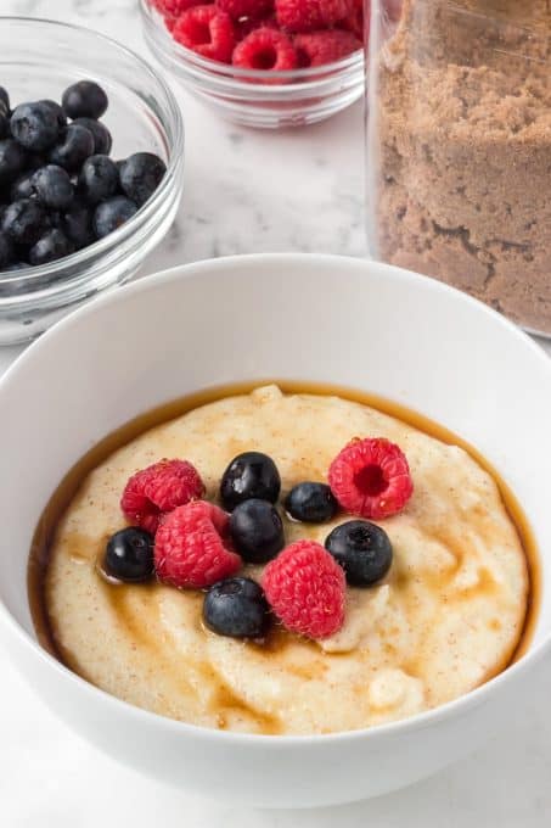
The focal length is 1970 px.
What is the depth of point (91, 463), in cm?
52.0
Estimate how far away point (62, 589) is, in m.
0.479
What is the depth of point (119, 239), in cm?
57.8
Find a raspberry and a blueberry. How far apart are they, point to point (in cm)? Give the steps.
Raspberry: pixel (307, 589), depth ≈ 45.9 cm
Blueberry: pixel (360, 552), depth ≈ 47.3 cm
Offset in the image plane ≈ 1.5 cm
Depth offset = 47.3 - 45.9 = 1.4 cm
Distance = sqrt(offset in the image plane^2 + depth offset^2) = sqrt(1.5^2 + 1.4^2) = 2.1 cm
